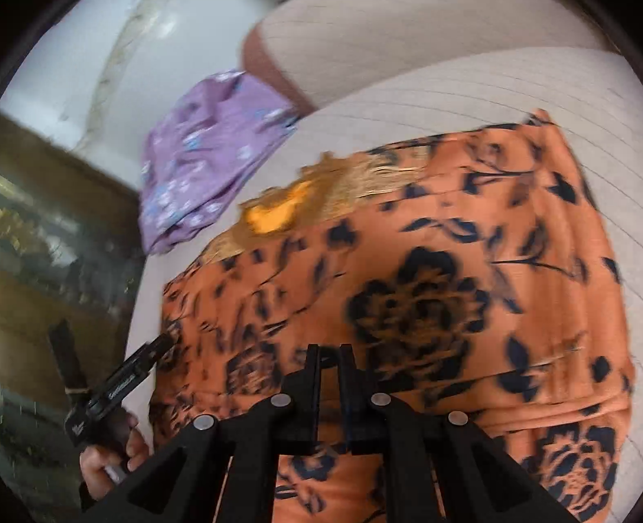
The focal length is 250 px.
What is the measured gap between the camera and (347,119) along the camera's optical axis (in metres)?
0.28

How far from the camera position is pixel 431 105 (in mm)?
201

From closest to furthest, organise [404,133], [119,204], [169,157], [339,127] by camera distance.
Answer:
[404,133] → [339,127] → [169,157] → [119,204]

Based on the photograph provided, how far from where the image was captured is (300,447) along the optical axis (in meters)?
0.06

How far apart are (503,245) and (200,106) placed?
1.489 ft

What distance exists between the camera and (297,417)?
70 millimetres

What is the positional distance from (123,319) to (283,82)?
1003 millimetres

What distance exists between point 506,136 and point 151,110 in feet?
3.22

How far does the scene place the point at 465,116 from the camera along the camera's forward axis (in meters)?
0.17

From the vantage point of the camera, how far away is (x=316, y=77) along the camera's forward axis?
29.7 centimetres

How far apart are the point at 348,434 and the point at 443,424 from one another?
0.101 ft

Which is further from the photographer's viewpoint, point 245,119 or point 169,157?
point 169,157

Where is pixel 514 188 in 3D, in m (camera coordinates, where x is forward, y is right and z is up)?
(0.112, 0.114, 0.047)

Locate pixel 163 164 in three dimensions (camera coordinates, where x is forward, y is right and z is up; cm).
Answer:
(46.5, -36.3, 23.2)

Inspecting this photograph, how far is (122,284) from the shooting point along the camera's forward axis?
0.80m

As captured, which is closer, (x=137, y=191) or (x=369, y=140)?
(x=369, y=140)

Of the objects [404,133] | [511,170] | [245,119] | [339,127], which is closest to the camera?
[511,170]

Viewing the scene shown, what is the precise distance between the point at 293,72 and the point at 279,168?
0.532ft

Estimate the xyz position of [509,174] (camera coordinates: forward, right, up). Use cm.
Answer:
(11.6, 11.5, 5.7)

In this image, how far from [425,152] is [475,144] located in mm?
40

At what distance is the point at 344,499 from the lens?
9.6 centimetres

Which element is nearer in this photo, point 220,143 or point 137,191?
point 220,143

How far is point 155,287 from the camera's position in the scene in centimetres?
47.9
